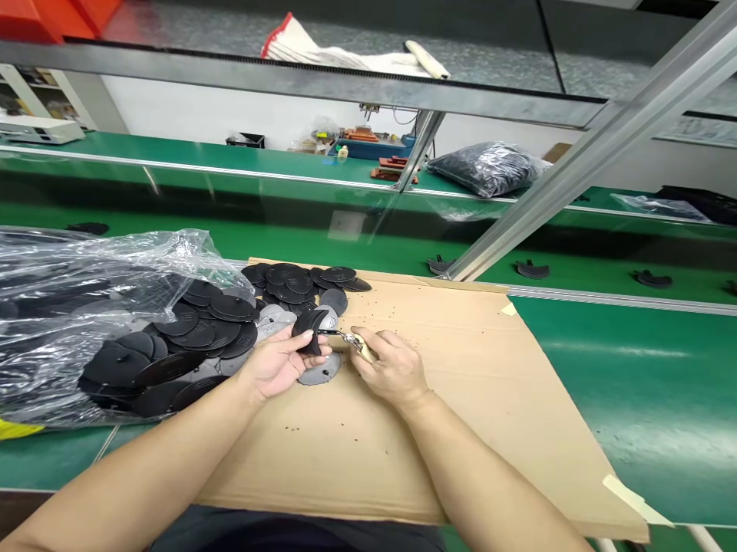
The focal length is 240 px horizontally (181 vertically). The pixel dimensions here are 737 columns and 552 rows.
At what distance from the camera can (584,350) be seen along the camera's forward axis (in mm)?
534

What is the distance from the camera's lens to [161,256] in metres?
0.260

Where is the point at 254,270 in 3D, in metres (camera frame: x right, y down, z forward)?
(-0.228, -0.014, 0.443)

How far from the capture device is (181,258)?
0.274 m

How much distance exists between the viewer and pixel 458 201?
3.700ft

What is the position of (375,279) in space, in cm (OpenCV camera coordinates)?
(1.0, 1.1, 51.7)

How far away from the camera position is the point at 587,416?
1.420ft

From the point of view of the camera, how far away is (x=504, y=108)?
301mm

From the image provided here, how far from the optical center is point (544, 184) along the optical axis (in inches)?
14.93

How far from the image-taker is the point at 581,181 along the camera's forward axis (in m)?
0.361

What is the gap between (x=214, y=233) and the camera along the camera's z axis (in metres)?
2.531

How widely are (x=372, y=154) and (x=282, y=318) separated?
134.5cm

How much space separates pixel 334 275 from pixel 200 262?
0.248 m

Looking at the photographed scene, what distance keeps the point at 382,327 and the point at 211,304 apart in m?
0.292

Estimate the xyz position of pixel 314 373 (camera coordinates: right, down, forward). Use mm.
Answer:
(-78, 185, 336)

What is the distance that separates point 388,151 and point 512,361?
1.364 metres
